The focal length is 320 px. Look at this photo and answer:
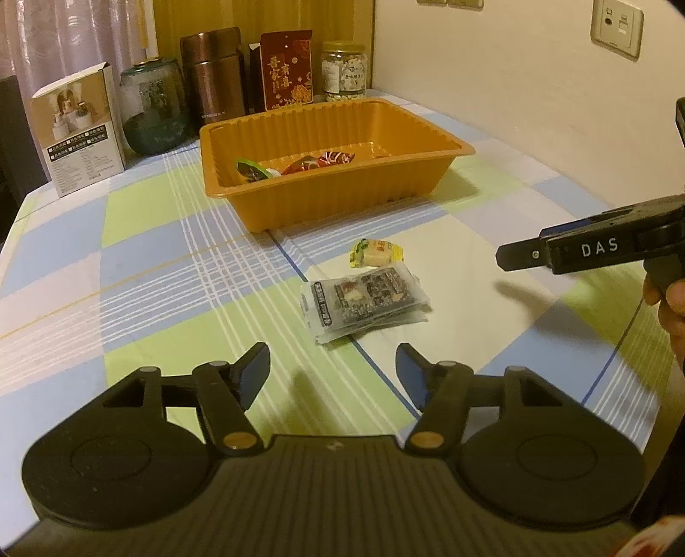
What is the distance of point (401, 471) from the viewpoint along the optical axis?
51 mm

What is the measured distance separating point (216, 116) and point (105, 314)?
40.5 centimetres

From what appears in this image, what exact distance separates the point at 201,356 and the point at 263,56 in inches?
20.07

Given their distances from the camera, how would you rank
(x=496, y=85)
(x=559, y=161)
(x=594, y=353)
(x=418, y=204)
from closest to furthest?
(x=594, y=353) → (x=418, y=204) → (x=559, y=161) → (x=496, y=85)

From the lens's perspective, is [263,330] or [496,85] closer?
[263,330]

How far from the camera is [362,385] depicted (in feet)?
0.622

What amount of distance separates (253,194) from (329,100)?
477 millimetres

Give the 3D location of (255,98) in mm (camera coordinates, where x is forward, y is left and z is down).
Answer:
(550, 155, -338)

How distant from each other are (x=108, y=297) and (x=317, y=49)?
647 millimetres

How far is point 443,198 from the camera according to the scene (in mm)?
343

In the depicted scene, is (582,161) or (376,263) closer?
(376,263)

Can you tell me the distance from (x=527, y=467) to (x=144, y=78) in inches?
22.69

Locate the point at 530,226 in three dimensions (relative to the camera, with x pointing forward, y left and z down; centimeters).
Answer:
(31.0, -22.1, -5.1)

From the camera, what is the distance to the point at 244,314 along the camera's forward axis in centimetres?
23.0

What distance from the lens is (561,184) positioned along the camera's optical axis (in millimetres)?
395

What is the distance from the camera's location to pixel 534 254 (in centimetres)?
17.6

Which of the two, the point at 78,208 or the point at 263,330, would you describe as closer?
the point at 263,330

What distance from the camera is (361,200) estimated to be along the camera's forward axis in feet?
1.020

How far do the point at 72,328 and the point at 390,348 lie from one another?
0.873 feet

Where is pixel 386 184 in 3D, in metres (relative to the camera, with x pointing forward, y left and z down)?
(0.301, -0.050, -0.084)

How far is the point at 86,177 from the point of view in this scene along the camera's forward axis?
1.261ft

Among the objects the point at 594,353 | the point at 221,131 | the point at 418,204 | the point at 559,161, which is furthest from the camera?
the point at 559,161

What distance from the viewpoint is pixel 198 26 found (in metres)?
0.426
